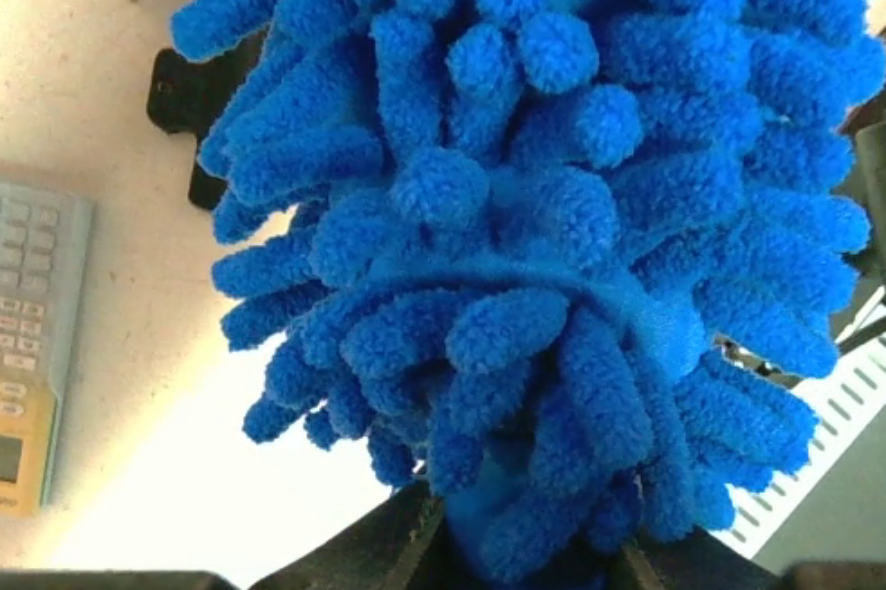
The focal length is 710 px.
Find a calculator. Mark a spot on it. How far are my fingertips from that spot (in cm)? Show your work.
Where the fingertips would meet: pixel (526, 450), depth ~ 14.9 cm
Calculator: pixel (22, 235), depth ~ 32.9 cm
Ahead = object depth - fingertip depth = 32.9 - 14.9 = 18.0 cm
Right of the fingertips ~ -23.9 cm
Down from the fingertips ~ -7.9 cm
Distance = sqrt(ahead**2 + right**2 + down**2) = sqrt(18.0**2 + (-23.9)**2 + (-7.9)**2) = 30.9 cm
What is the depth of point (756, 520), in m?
0.391
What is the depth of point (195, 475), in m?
0.366
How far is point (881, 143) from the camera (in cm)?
25.2
